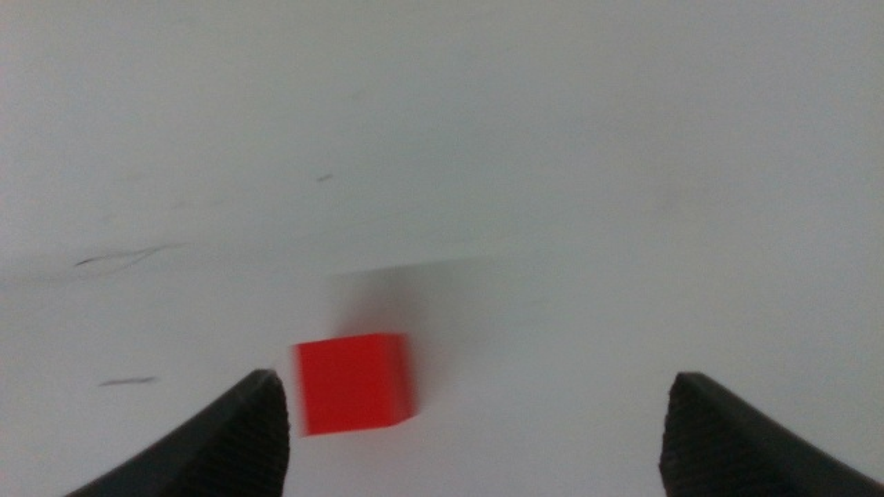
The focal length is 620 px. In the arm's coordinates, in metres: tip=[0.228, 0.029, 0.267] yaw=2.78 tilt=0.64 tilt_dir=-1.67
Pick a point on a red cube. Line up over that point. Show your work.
Red cube: at (357, 398)
Where the gripper would land: (537, 420)
Error right in the picture ≈ -0.090 m
Error up in the picture ≈ 0.010 m
Picture right, in the arm's axes = (cos(yaw), sin(yaw)) = (cos(2.78), sin(2.78)) = (-0.935, 0.354)
Picture up, in the arm's axes = (-sin(yaw), cos(yaw)) = (-0.354, -0.935)
Move = error right × picture right + error up × picture up = -0.090 × (-0.935, 0.354) + 0.010 × (-0.354, -0.935) = (0.081, -0.041) m
New position = tip + move = (0.228, 0.029) + (0.081, -0.041) = (0.309, -0.012) m
Distance to move = √(0.081² + (-0.041)²) = 0.091 m
Lined up before the move (within 0.02 m)? 0.091 ≥ 0.02, so no
